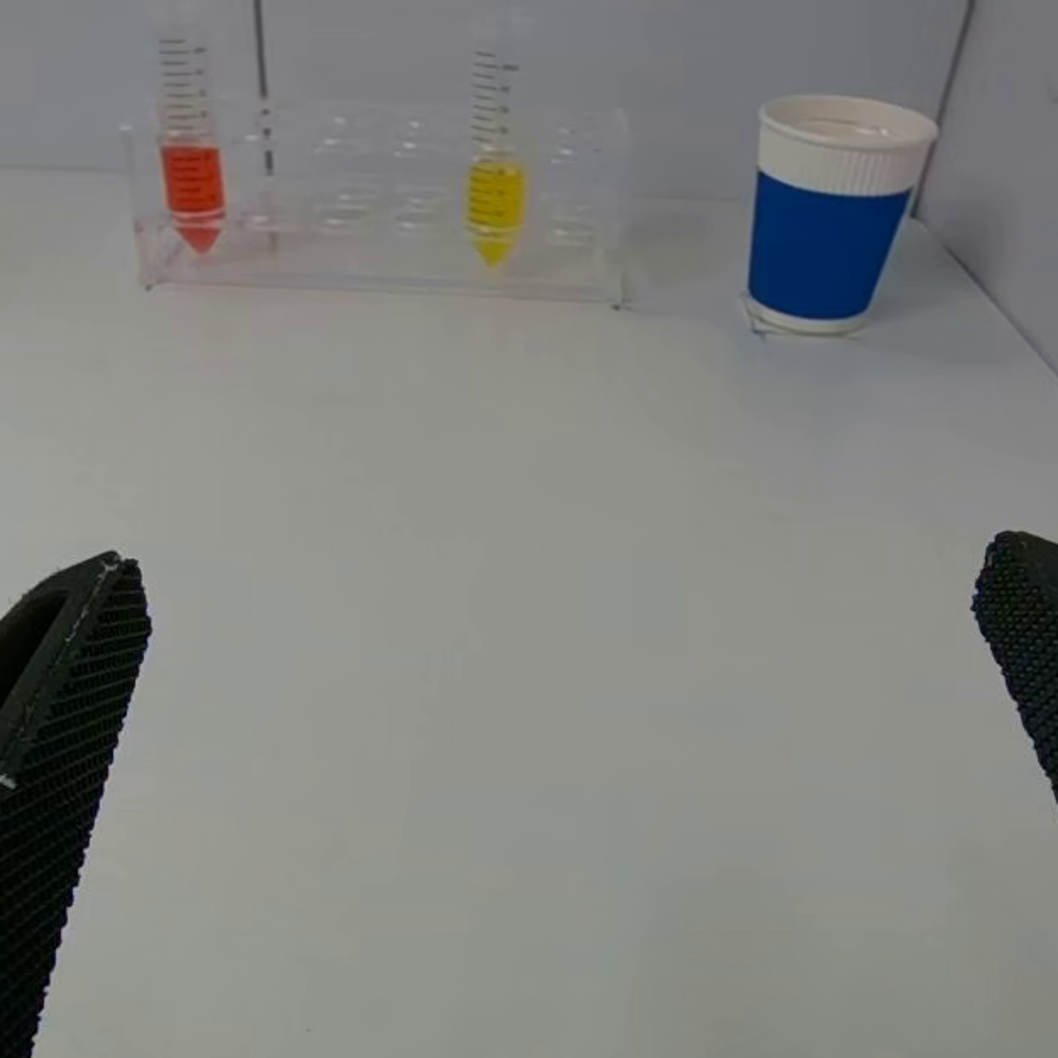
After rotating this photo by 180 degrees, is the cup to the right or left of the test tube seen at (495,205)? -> Left.
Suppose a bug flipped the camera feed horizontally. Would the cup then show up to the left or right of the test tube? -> Left.
